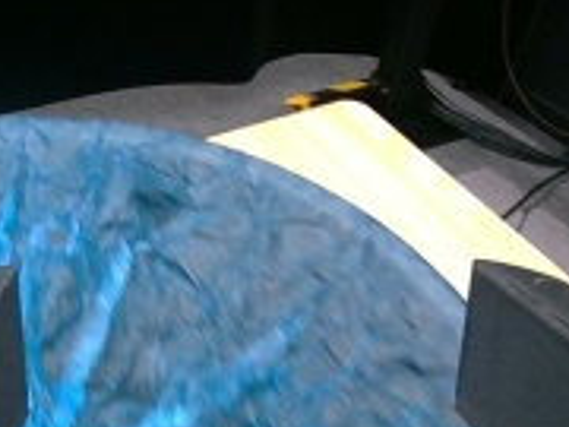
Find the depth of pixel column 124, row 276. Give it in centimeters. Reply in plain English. 21 cm.
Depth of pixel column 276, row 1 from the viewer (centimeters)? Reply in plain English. Estimated at 174 cm.
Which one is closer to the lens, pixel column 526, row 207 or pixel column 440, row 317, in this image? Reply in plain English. I'd say pixel column 440, row 317.
